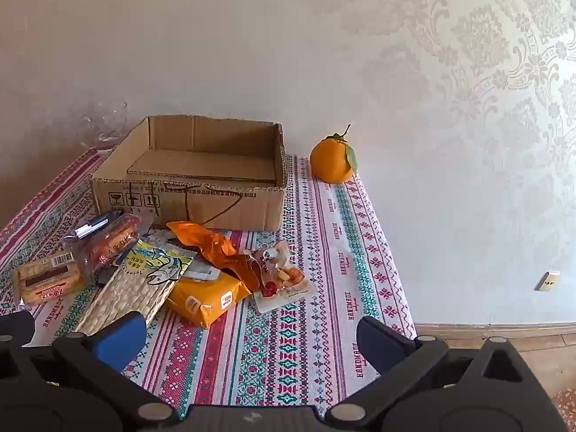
Answer with the object that is smaller in real life, the orange fruit at pixel x=334, y=161 or the orange pouch at pixel x=206, y=300.
Answer: the orange pouch
Where the crumpled orange wrapper at pixel x=215, y=247 currently is, that's where the orange fruit at pixel x=334, y=161 should go; what's the move in the camera's left/right, up/down and forward/back directions? [centimeters] Roughly is fine.
Answer: left by 18 cm; down by 14 cm; back by 19 cm
In image coordinates, must the orange fruit at pixel x=334, y=161 move up or down to reach the orange pouch at pixel x=206, y=300?
Answer: down
For the orange pouch at pixel x=206, y=300 to reach the orange fruit at pixel x=334, y=161, which depth direction relative to the camera is needed: farther or closer?
Answer: farther
If the robot picked up the orange pouch at pixel x=206, y=300, which horizontal direction would it need to carry it to reach the orange fruit at pixel x=334, y=161?
Answer: right
